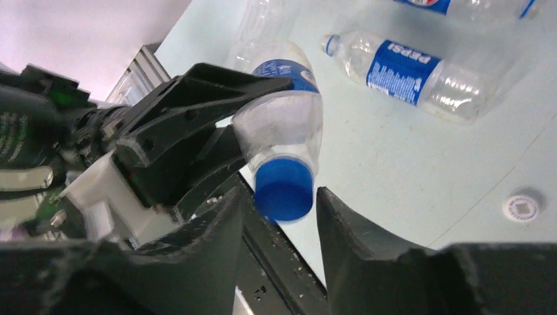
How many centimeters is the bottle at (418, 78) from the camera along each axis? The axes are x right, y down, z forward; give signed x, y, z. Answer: [16.5, -9.5, 33.7]
